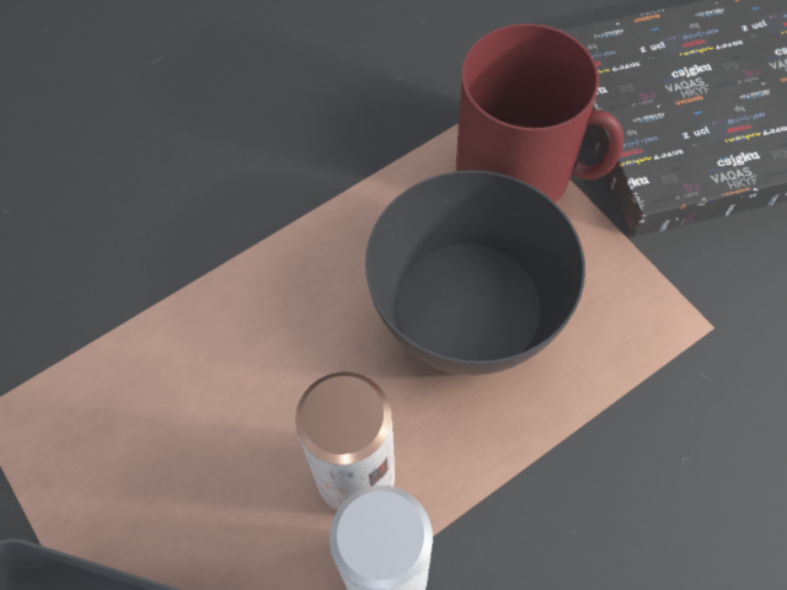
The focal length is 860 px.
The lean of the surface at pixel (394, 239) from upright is 16°.
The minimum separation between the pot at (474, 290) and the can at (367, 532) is 10.1 centimeters.
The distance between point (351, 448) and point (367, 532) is 4.6 centimeters.
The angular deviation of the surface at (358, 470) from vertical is 0°.
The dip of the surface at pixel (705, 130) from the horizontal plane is 0°.
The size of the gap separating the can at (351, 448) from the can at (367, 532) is 1.5 centimeters.
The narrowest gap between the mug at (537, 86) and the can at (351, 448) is 20.8 centimeters.
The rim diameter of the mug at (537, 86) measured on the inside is 9.2 centimeters.
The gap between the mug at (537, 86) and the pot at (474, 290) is 1.3 centimeters.
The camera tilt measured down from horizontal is 63°.
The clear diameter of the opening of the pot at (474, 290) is 14.4 centimeters.
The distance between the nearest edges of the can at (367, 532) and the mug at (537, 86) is 26.1 centimeters.
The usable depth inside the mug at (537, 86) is 11.0 centimeters.
